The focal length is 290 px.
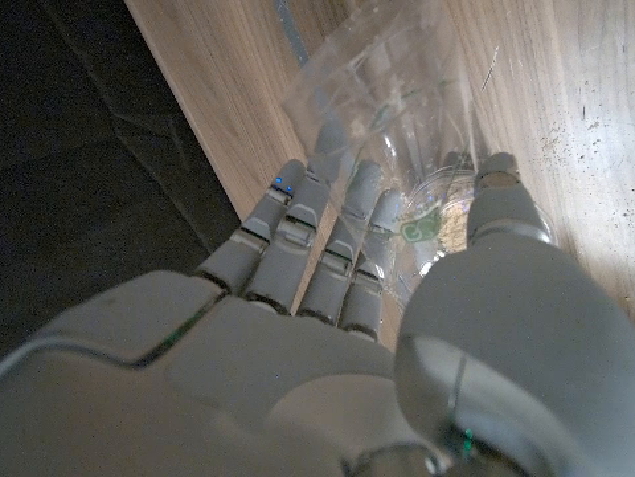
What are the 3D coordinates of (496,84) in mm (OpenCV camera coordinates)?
(188, -149, 295)

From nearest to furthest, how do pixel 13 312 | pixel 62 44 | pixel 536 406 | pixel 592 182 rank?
pixel 536 406, pixel 592 182, pixel 13 312, pixel 62 44

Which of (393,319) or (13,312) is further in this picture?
(393,319)

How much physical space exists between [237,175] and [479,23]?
409 millimetres

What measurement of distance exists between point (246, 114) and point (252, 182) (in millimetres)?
103

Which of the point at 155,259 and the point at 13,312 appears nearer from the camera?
the point at 13,312

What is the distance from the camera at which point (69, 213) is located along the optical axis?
1.351ft

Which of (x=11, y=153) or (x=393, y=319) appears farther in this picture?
(x=393, y=319)

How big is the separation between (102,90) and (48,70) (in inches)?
2.23

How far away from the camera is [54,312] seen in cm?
37.8

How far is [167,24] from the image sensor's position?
19.00 inches

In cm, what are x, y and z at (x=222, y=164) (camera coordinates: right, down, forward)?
(-16.5, -12.0, 54.9)

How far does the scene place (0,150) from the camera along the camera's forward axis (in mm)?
382

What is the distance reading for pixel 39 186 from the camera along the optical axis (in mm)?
397

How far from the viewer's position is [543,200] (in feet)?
1.03

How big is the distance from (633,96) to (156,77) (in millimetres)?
644

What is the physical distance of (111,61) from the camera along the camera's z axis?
1.637ft

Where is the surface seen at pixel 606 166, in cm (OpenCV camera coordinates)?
(29.5, -6.8, 27.3)

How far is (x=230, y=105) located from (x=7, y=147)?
0.864ft

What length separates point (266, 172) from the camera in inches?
20.00

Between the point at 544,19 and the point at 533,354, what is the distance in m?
0.35

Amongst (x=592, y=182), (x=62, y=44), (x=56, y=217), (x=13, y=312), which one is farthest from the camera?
(x=62, y=44)

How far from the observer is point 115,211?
45.0cm
